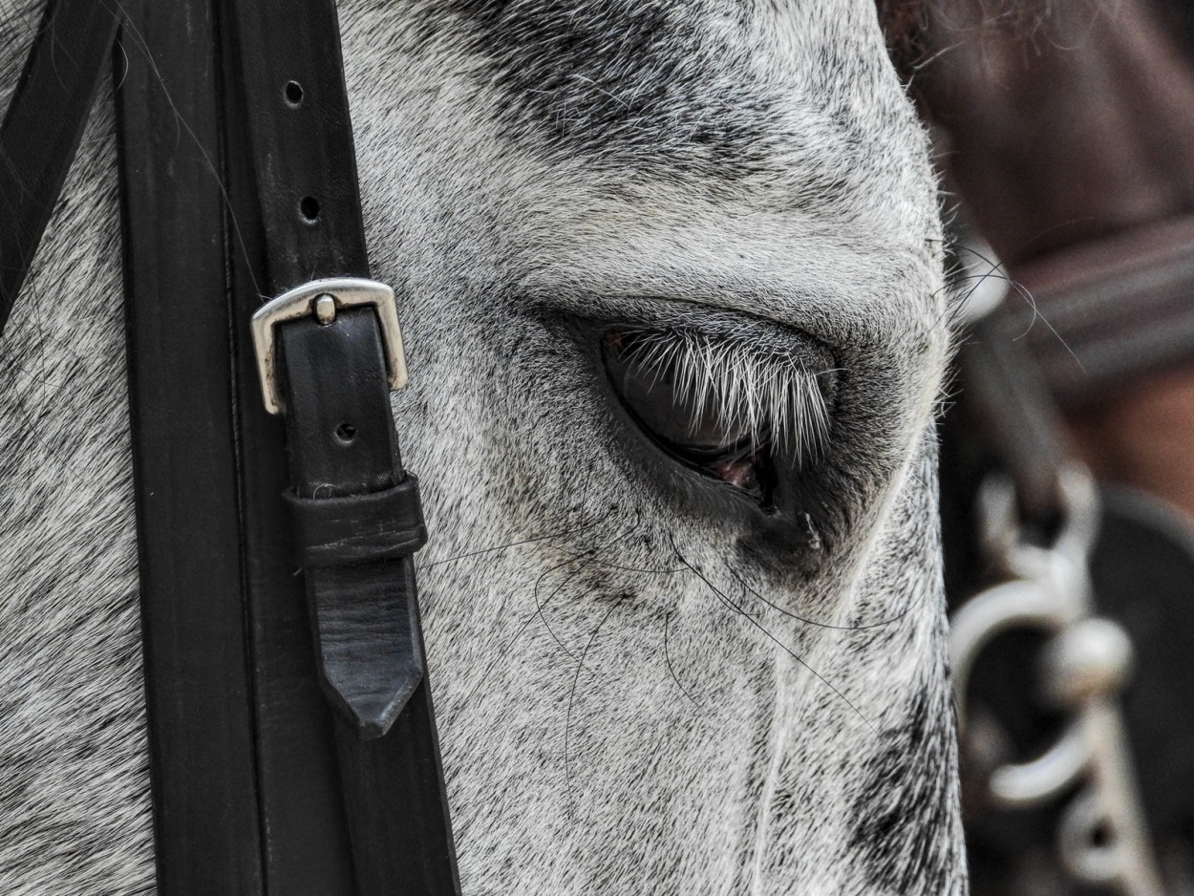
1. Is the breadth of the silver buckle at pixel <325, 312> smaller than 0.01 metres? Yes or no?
No.
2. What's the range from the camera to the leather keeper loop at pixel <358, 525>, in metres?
From the lens, the leather keeper loop at pixel <358, 525> is about 0.309 metres away.
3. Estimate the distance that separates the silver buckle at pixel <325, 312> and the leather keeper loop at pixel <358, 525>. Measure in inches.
The real-world distance between the silver buckle at pixel <325, 312> and the leather keeper loop at pixel <358, 525> is approximately 1.4 inches.
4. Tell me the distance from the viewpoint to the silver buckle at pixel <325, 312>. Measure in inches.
The camera sees the silver buckle at pixel <325, 312> at a depth of 12.1 inches.
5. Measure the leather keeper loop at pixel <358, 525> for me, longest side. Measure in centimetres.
End to end, the leather keeper loop at pixel <358, 525> spans about 2.1 centimetres.
